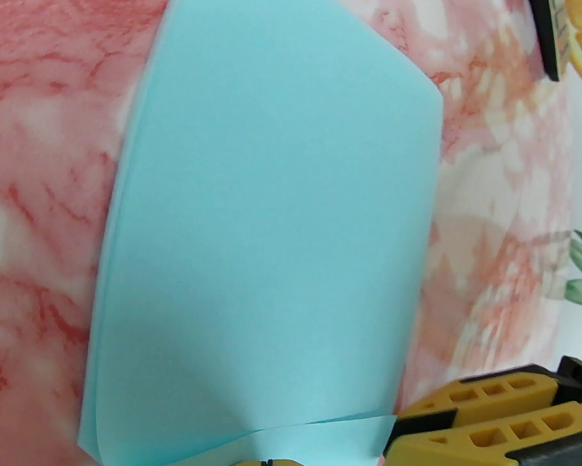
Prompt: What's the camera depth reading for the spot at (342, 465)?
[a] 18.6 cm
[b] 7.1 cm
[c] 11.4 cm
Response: [c] 11.4 cm

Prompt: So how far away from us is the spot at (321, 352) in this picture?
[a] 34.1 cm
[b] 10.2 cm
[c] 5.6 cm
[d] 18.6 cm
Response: [b] 10.2 cm

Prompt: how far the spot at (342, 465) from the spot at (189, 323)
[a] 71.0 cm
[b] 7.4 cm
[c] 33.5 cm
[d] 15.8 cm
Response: [b] 7.4 cm

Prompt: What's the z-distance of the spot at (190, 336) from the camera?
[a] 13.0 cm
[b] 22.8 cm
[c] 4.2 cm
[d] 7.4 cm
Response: [d] 7.4 cm

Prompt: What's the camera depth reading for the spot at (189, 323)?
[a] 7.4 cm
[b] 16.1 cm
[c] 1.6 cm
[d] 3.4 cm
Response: [a] 7.4 cm

